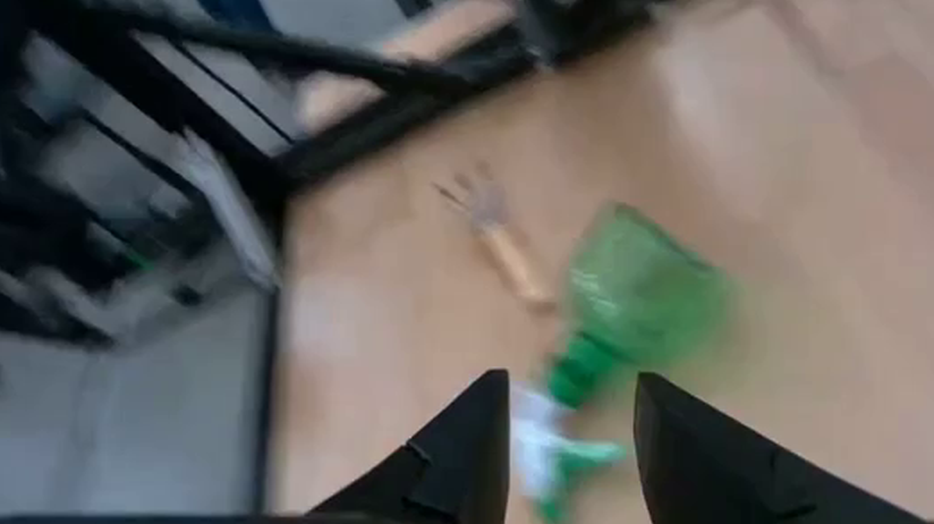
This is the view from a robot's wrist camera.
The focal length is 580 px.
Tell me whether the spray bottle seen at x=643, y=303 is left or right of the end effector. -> Right
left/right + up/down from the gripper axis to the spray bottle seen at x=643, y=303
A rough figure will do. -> 0.05 m right and 0.05 m down
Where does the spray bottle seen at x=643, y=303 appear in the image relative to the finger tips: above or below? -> Above
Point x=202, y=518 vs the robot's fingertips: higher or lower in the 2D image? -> Lower
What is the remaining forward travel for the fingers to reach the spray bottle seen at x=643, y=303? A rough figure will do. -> Approx. 0.19 m
